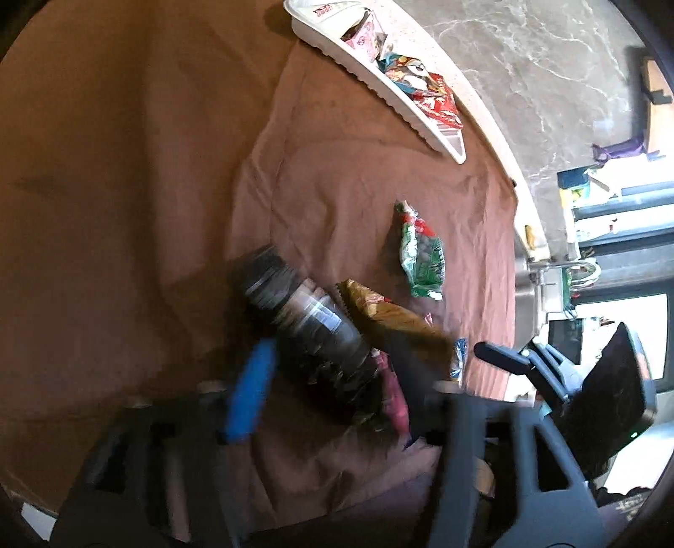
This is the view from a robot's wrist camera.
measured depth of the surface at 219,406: 6.8 cm
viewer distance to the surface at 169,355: 10.8 cm
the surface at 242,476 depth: 10.7 cm
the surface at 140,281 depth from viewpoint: 10.4 cm
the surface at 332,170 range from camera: 18.6 cm
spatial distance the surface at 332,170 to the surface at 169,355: 16.3 cm
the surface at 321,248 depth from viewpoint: 17.4 cm
